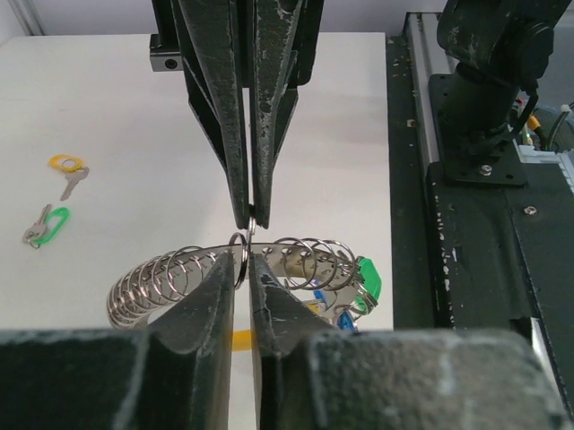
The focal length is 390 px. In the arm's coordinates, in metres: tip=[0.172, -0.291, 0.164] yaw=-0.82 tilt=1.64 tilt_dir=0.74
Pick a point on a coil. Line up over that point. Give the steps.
Coil: at (315, 260)
Going straight down, the gripper lands at: (268, 398)
Gap right in the picture ~ 0.030 m
Gap up in the picture ~ 0.009 m
Picture right, in the arm's axes = (cos(yaw), sin(yaw)) = (cos(-0.82), sin(-0.82)) = (0.682, -0.731)
Picture up, in the arm's axes = (-sin(yaw), cos(yaw)) = (0.731, 0.682)
Move = gap right * picture right + gap up * picture up = 0.030 * (0.682, -0.731) + 0.009 * (0.731, 0.682) = (0.027, -0.016) m
New position = tip + move = (0.172, -0.291) + (0.027, -0.016) = (0.199, -0.307) m
Distance to move = sqrt(0.027**2 + (-0.016)**2) = 0.031 m
Already lined up (within 0.02 m)? 0.031 >= 0.02, so no
